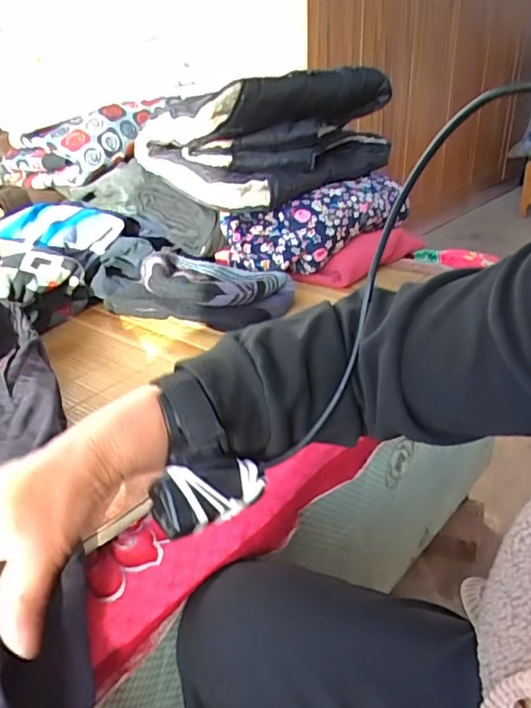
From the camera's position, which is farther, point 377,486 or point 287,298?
point 287,298

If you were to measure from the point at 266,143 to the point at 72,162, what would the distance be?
0.35 m

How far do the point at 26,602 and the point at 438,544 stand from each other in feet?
2.86

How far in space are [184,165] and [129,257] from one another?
16.1cm

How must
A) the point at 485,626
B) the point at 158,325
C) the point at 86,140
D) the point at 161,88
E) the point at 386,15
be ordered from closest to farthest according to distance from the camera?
1. the point at 485,626
2. the point at 158,325
3. the point at 86,140
4. the point at 161,88
5. the point at 386,15

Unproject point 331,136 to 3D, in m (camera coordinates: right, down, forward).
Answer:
(0.108, -0.355, 0.915)

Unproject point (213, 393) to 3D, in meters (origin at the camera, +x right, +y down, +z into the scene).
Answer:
(-0.032, 0.024, 0.341)

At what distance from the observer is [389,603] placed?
0.42m

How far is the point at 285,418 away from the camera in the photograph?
1.175 feet

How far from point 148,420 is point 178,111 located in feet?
1.94

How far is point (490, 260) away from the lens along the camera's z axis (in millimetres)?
934

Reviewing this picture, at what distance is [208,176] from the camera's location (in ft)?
2.71

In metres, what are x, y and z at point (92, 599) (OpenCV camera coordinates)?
(-0.114, 0.162, 0.371)

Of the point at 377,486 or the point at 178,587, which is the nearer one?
the point at 178,587

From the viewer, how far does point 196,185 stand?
32.27 inches

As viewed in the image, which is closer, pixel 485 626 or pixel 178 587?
pixel 485 626

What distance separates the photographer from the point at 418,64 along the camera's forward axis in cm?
250.4

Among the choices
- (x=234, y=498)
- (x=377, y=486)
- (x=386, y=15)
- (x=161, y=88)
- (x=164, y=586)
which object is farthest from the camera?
(x=386, y=15)

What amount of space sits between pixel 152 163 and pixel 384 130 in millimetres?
1878

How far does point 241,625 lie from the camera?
367 millimetres

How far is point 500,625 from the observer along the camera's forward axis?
27.8 centimetres

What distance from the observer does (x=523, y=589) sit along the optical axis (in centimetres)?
27.2

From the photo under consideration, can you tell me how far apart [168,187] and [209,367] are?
1.938 ft
